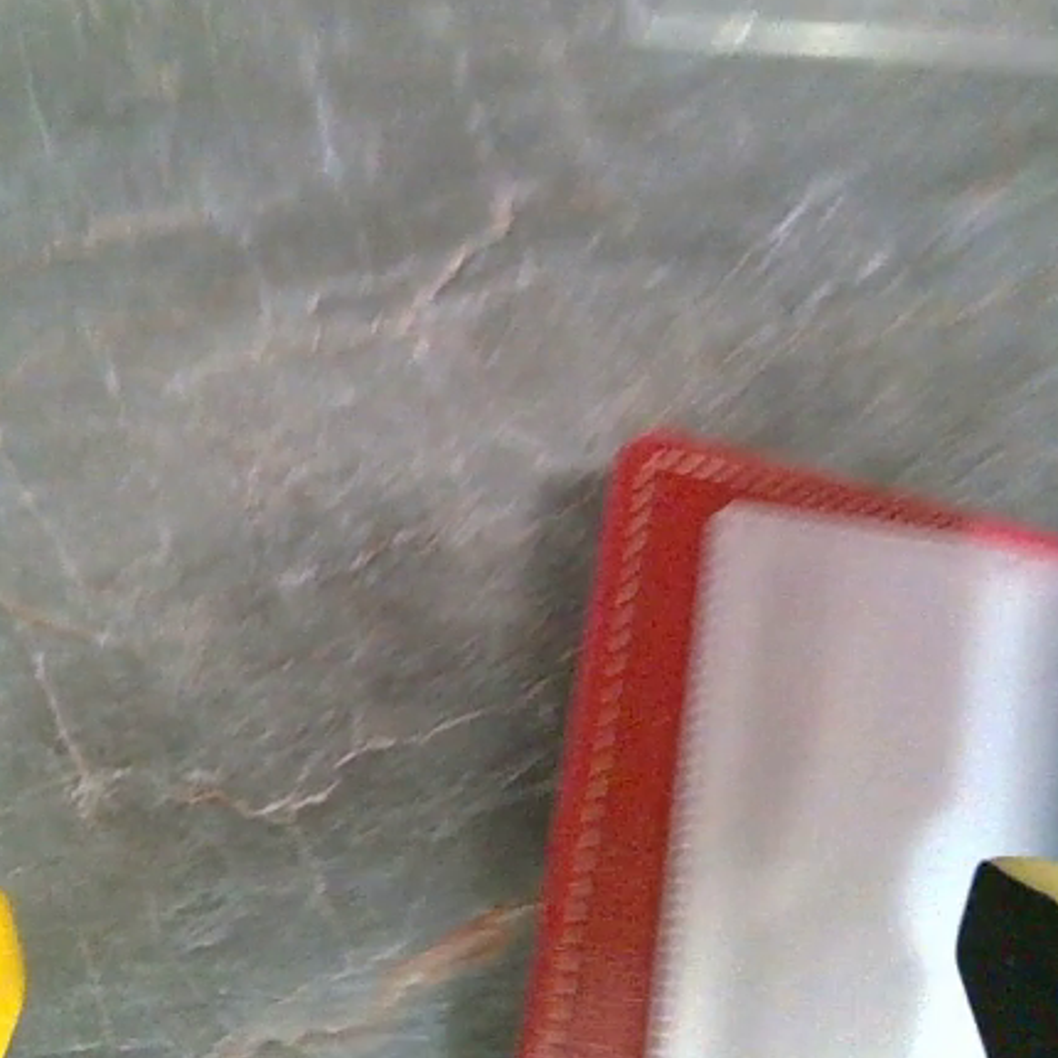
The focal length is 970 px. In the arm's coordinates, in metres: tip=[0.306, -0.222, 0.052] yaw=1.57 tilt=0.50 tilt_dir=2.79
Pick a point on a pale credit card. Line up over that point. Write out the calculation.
Pale credit card: pixel (855, 800)
Going straight down, the gripper lands at: (432, 807)
Error right in the picture ≈ 0.055 m
Error up in the picture ≈ 0.001 m
Picture right, in the arm's axes = (cos(yaw), sin(yaw)) = (cos(1.57), sin(1.57)) = (0.001, 1.000)
Picture up, in the arm's axes = (-sin(yaw), cos(yaw)) = (-1.000, 0.001)
Move = error right × picture right + error up × picture up = 0.055 × (0.001, 1.000) + 0.001 × (-1.000, 0.001) = (-0.001, 0.055) m
Target = tip + move = (0.306, -0.222) + (-0.001, 0.055) = (0.305, -0.167) m
Distance to move = √((-0.001)² + 0.055²) = 0.055 m
Lined up before the move (within 0.02 m)? 0.055 ≥ 0.02, so no
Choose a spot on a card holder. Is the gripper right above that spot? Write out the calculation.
Card holder: pixel (606, 776)
Going straight down, the gripper lands at: (432, 807)
Error right in the picture ≈ 0.019 m
Error up in the picture ≈ 0.008 m
Picture right, in the arm's axes = (cos(yaw), sin(yaw)) = (cos(1.57), sin(1.57)) = (0.001, 1.000)
Picture up, in the arm's axes = (-sin(yaw), cos(yaw)) = (-1.000, 0.001)
Move = error right × picture right + error up × picture up = 0.019 × (0.001, 1.000) + 0.008 × (-1.000, 0.001) = (-0.008, 0.019) m
Target = tip + move = (0.306, -0.222) + (-0.008, 0.019) = (0.298, -0.203) m
Distance to move = √((-0.008)² + 0.019²) = 0.021 m
Lined up (within 0.02 m)? 0.021 ≥ 0.02, so no
